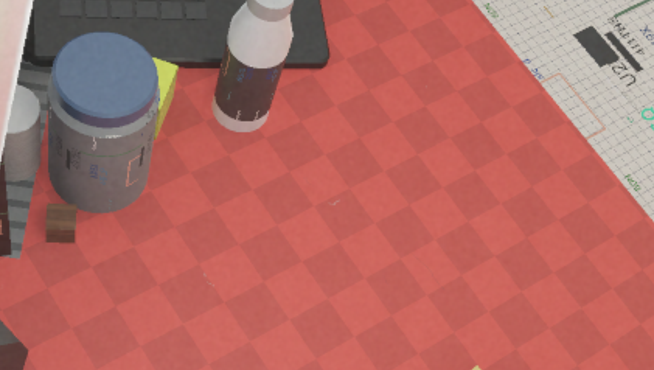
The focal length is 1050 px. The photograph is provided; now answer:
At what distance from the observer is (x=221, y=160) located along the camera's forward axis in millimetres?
773

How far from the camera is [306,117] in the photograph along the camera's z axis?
810 millimetres

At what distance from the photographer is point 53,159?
69.2 cm

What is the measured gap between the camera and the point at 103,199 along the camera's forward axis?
707 millimetres

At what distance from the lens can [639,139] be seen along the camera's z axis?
5.577 ft

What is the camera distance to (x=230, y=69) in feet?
2.412

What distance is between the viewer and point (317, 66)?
2.719 feet
